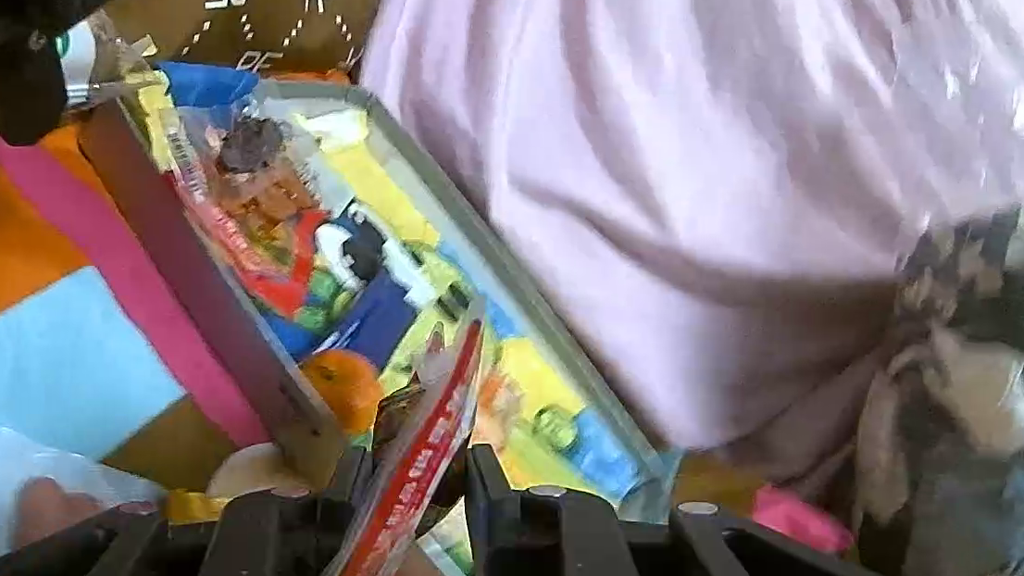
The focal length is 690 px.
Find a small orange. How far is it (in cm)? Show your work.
Position in the image: (342, 375)
Opposite edges: (325, 403), (374, 367)
Apparent size = √((374 − 325)² + (403 − 367)²) = 61 px
Actual size ≈ 2.5 cm
Depth = focal length × actual size ÷ apparent size = 690 × 2.5 ÷ 61 = 28.3 cm
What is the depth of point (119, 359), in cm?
23.9
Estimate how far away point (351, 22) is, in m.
0.462
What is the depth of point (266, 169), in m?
0.336
